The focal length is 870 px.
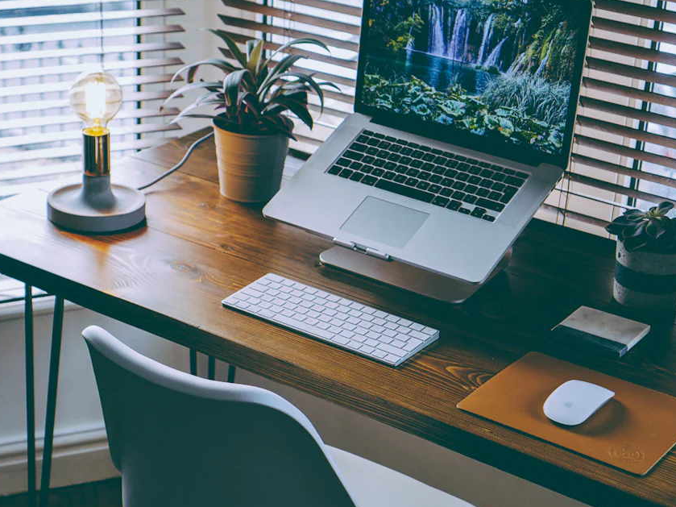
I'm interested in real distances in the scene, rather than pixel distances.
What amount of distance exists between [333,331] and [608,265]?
535 mm

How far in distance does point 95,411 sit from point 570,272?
1.20m

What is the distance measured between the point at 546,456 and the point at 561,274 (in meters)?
0.50

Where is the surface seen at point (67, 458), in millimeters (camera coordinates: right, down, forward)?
(-640, 484, 2033)

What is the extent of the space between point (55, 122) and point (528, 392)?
1.21m

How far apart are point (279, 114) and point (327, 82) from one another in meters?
0.11

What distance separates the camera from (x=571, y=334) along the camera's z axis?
1.22m

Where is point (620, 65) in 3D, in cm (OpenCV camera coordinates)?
(48, -32, 152)

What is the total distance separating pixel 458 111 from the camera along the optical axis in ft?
4.71

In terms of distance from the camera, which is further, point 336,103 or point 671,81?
point 336,103

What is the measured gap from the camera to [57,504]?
199 cm

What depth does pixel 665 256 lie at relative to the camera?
1.27 meters

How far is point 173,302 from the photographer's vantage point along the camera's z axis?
4.02 ft

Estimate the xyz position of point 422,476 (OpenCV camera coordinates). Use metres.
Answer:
(0.19, 0.49, 1.94)

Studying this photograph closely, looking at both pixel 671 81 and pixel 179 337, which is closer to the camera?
pixel 179 337

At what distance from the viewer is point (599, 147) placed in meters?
1.57

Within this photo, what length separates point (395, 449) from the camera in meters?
1.95

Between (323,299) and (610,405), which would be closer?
(610,405)

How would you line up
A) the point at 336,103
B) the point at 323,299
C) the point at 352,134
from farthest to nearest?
the point at 336,103 > the point at 352,134 > the point at 323,299

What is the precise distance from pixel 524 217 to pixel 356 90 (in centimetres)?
38

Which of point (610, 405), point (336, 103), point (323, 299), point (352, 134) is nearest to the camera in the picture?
point (610, 405)

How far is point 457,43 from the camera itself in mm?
1392

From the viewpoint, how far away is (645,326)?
125cm
